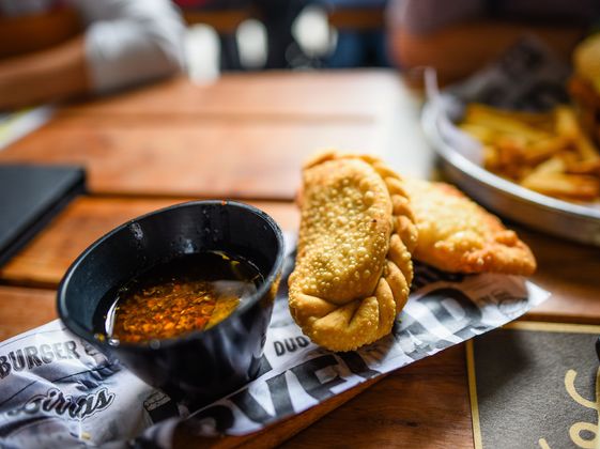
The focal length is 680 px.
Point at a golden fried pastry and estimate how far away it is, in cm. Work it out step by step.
Location: (351, 250)
Edges: (344, 349), (357, 156)
Size in the image = √((357 - 344)² + (349 - 156)²) = 193 px
True size ≈ 7.4 cm
Distance = focal length · true size / size in the image = 680 · 7.4 / 193 = 26.1 cm
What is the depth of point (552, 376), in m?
0.263
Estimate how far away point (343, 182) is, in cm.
28.0
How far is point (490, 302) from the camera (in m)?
0.280
